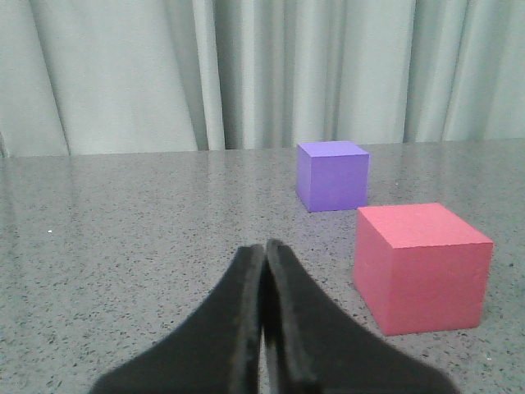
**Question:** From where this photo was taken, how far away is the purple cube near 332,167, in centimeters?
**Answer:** Maybe 40.1cm.

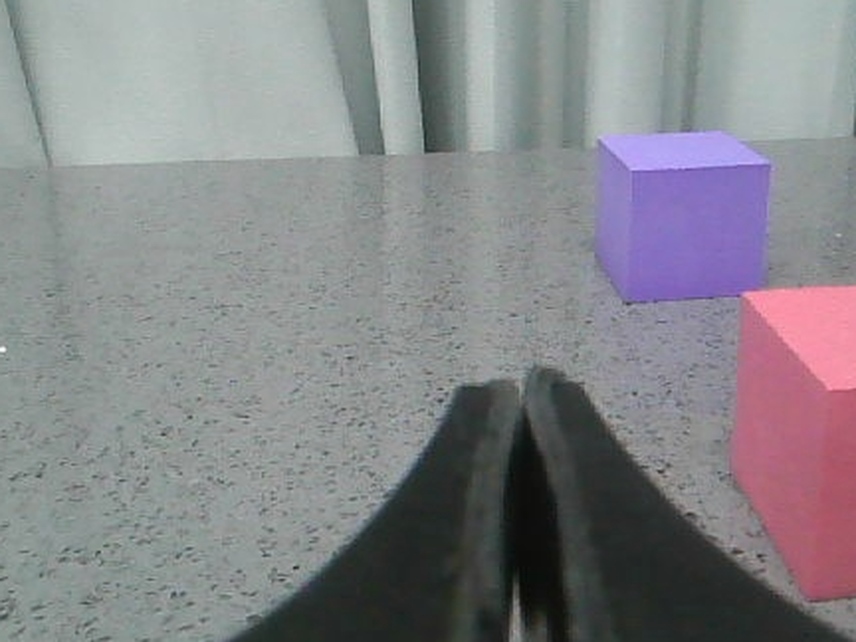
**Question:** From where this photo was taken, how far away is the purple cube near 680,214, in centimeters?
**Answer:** Maybe 40.4cm.

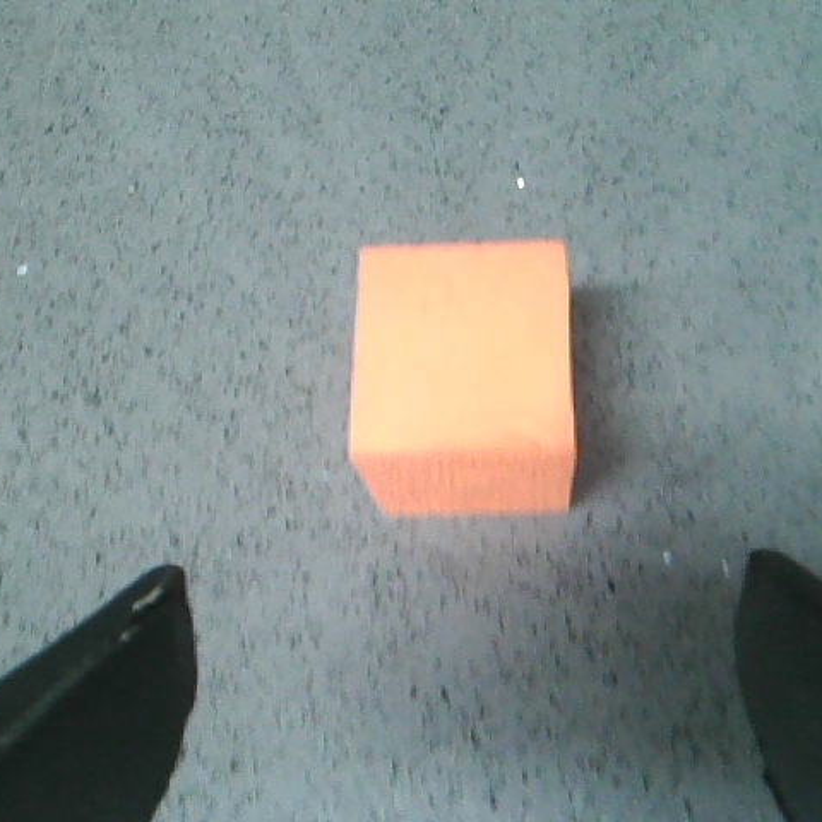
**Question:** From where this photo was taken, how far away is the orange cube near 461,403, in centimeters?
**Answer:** Maybe 22.4cm.

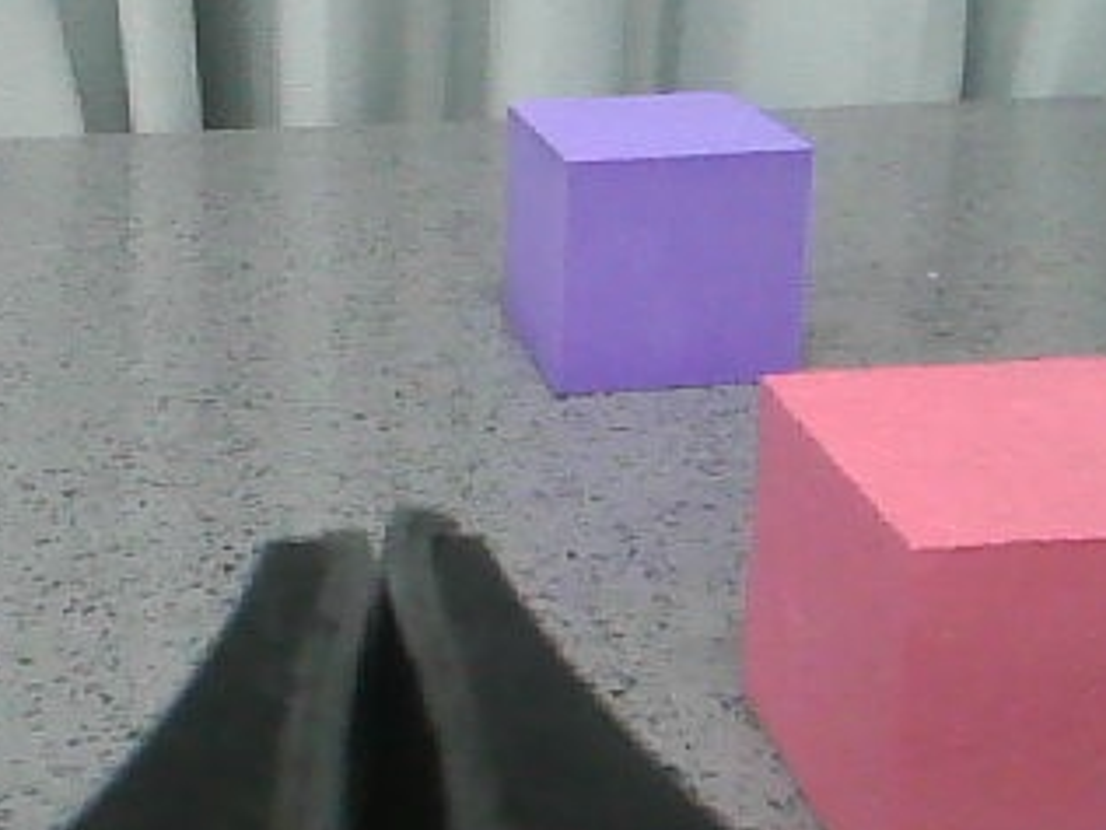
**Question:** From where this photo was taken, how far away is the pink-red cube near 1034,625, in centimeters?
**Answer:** Maybe 22.9cm.

